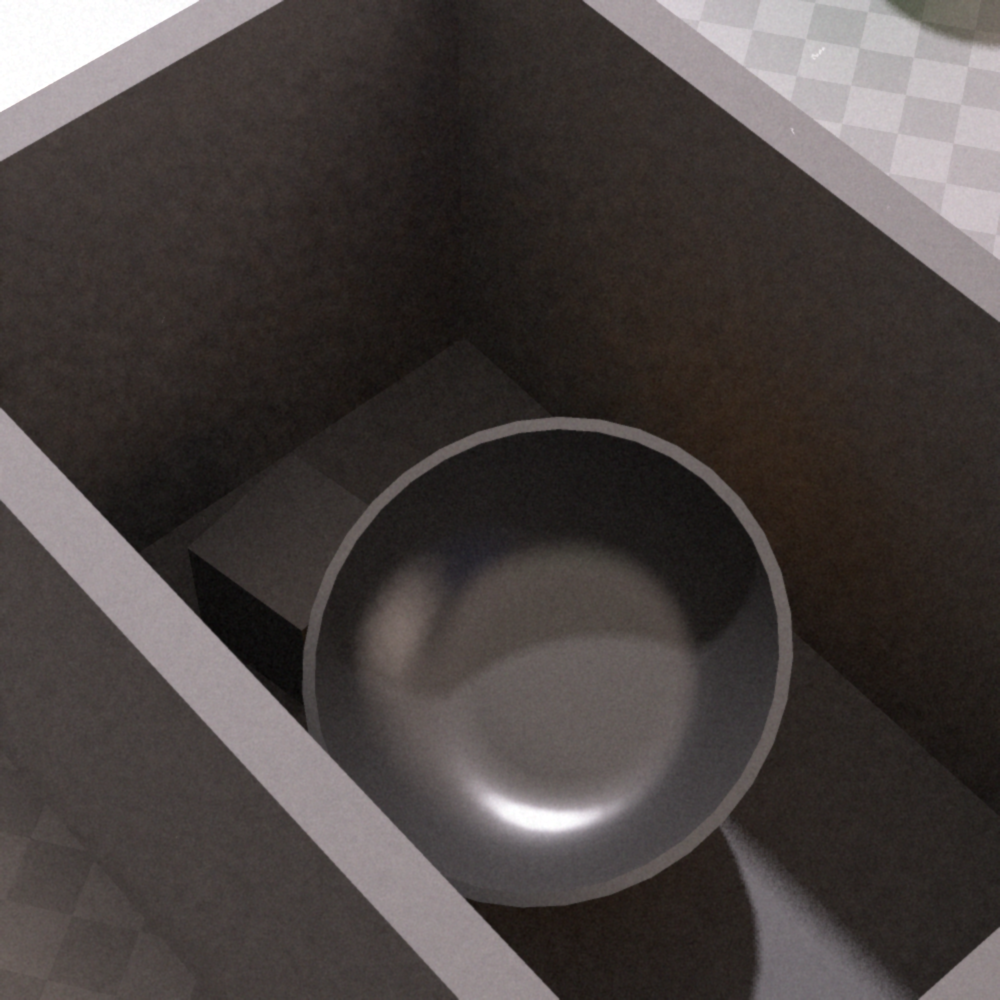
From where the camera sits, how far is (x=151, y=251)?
585 millimetres

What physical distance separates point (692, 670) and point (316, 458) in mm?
181

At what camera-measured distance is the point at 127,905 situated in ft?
1.99

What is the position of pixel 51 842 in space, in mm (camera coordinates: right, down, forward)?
(-118, 90, 617)

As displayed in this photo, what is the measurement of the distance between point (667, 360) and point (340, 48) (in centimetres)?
11.9

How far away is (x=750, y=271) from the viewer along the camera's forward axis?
0.57m

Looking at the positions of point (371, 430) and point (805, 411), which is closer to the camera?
point (805, 411)

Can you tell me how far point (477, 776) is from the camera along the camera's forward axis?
1.801 ft

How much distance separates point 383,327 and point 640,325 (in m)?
0.09

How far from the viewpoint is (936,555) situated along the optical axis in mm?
571

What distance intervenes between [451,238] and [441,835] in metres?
0.21

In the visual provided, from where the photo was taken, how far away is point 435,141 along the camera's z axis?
2.093 ft

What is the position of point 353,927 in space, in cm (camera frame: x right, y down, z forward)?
(-2.7, 8.0, 44.0)

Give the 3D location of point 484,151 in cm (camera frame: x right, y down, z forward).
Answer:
(-0.4, -9.5, 63.8)

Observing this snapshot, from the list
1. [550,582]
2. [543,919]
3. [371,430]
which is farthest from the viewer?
[371,430]

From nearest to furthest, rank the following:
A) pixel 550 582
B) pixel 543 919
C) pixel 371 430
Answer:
1. pixel 550 582
2. pixel 543 919
3. pixel 371 430

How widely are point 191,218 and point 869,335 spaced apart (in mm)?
172

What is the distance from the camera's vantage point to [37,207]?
1.790 feet

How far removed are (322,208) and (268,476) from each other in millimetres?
73

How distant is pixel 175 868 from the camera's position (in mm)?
538

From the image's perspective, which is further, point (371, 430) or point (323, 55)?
point (371, 430)

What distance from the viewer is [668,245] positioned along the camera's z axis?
590 mm

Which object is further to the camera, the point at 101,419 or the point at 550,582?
the point at 101,419
